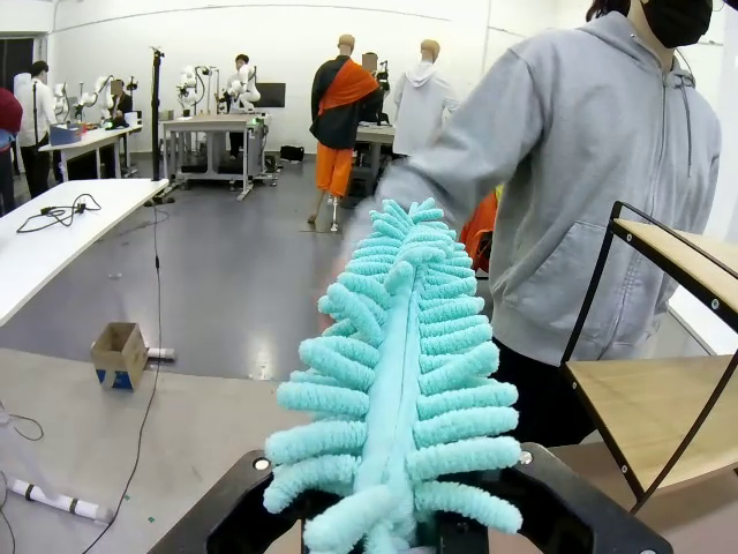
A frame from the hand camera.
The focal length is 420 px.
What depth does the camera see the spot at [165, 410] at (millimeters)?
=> 1642 mm, roughly.
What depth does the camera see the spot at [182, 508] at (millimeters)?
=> 1226 mm, roughly.
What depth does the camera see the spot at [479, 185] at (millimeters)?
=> 546 mm, roughly.
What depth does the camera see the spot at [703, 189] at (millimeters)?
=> 532 mm, roughly.
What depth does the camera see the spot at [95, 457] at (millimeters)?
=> 1321 mm, roughly.
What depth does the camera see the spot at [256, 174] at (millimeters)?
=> 4902 mm, roughly.
